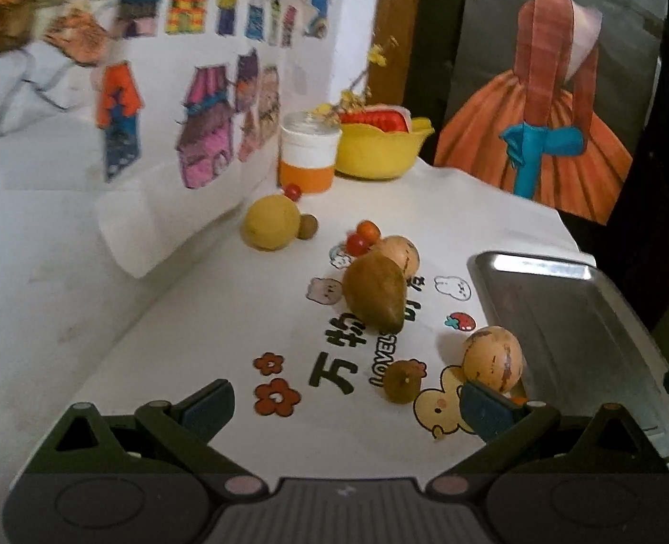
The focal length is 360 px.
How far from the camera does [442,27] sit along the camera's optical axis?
705mm

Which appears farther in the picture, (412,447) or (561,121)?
(561,121)

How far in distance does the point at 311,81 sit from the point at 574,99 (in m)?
0.716

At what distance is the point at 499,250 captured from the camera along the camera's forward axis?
0.434 m

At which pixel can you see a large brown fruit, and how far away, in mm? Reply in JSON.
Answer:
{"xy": [375, 296], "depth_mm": 264}

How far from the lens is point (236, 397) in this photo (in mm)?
219

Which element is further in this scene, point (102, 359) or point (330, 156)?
point (330, 156)

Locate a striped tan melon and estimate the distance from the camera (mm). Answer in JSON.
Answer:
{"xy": [493, 358], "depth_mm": 225}

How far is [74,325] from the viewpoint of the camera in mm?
195

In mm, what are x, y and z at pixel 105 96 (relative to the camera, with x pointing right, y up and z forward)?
(-149, 117, 174)

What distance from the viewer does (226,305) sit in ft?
0.963

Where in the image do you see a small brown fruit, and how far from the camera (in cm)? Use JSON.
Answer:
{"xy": [402, 381], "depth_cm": 21.9}

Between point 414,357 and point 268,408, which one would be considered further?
point 414,357

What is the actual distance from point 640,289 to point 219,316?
115.2 centimetres

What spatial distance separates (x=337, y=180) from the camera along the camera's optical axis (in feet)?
1.851

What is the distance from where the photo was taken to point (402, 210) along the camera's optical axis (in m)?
0.498

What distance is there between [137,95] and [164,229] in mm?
112

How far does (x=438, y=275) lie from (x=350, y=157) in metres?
0.262

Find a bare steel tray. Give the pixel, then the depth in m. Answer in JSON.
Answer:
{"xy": [573, 329], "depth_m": 0.308}

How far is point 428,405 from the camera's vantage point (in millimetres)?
230

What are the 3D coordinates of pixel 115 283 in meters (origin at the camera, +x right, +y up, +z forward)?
(-0.167, -0.006, 0.233)

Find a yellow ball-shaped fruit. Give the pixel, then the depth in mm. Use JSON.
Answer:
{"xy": [270, 223], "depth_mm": 348}
